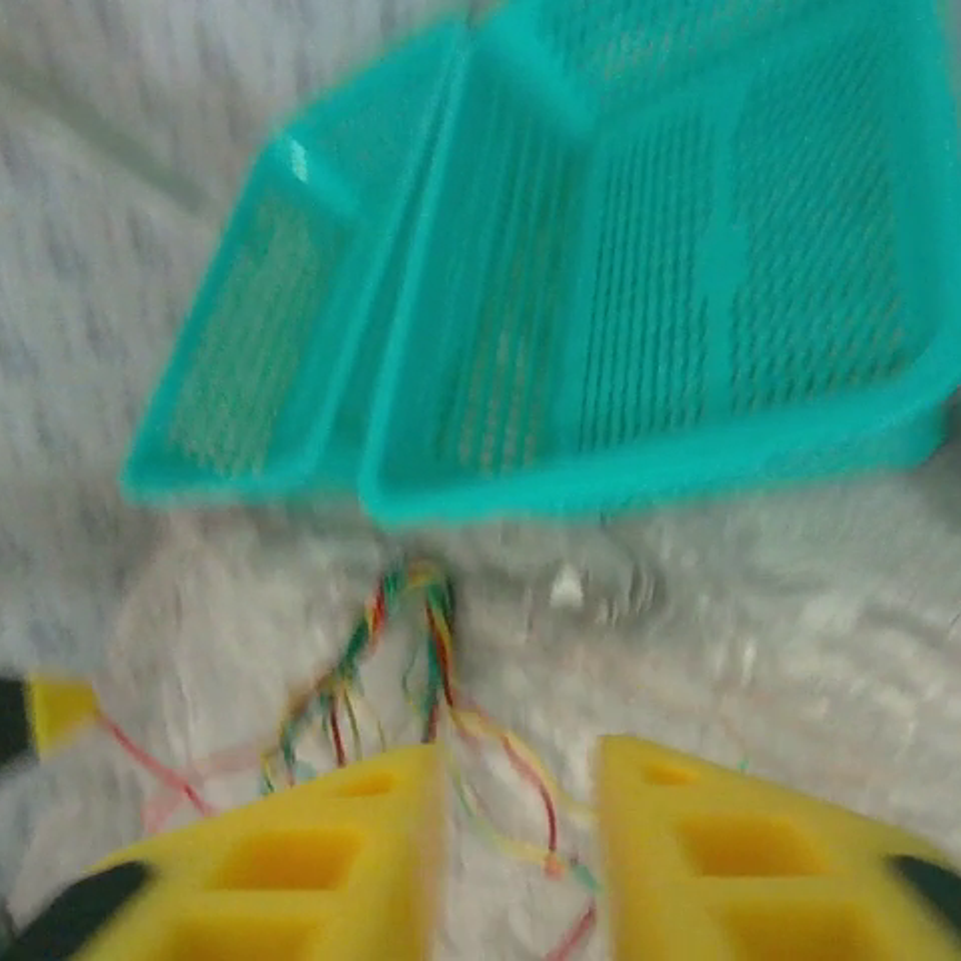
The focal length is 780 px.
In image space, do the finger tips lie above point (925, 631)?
no
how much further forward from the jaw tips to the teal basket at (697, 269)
~36 cm
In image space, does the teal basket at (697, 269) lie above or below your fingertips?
above
